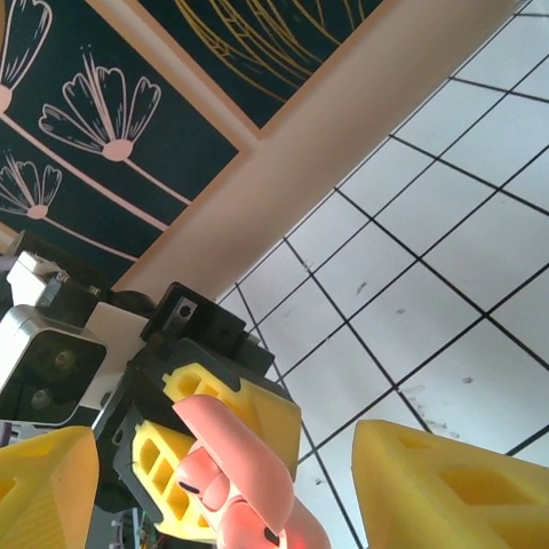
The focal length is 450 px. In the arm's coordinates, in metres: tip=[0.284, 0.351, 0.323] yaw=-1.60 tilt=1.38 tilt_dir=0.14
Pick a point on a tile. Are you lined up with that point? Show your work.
Tile: pixel (506, 240)
Spot straight below the gripper: right of the image
Error right in the image ~ 0.093 m (measured in the arm's xy plane; from this camera angle, the point appears left of the landing spot)
Error up in the image ~ 0.287 m
Image right, in the arm's axes = (cos(yaw), sin(yaw)) = (cos(-1.60), sin(-1.60)) = (-0.029, -1.000)
Image up, in the arm's axes = (-sin(yaw), cos(yaw)) = (1.000, -0.029)
Move = error right * image right + error up * image up = 0.093 * (-0.029, -1.000) + 0.287 * (1.000, -0.029) = (0.284, -0.101) m
New position = tip + move = (0.284, 0.351) + (0.284, -0.101) = (0.568, 0.250) m
Length of the move = sqrt(0.284**2 + (-0.101)**2) = 0.301 m
Lined up (within 0.02 m)? 0.301 >= 0.02, so no
